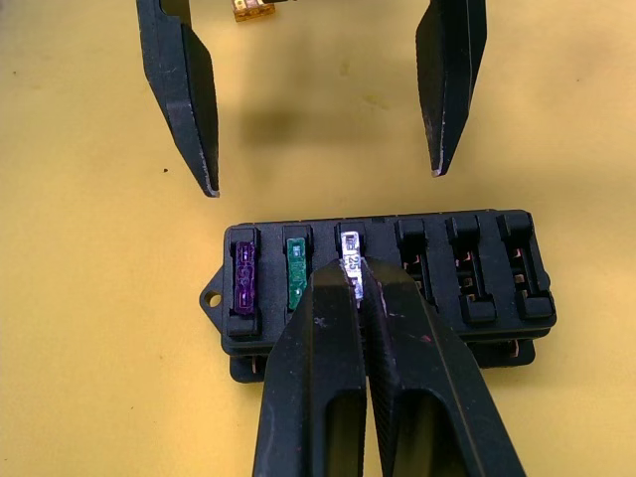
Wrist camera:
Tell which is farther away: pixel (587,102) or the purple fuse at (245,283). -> pixel (587,102)
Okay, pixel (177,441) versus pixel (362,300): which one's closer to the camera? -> pixel (362,300)
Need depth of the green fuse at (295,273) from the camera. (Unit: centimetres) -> 11.0
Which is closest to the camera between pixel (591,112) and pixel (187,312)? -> pixel (187,312)
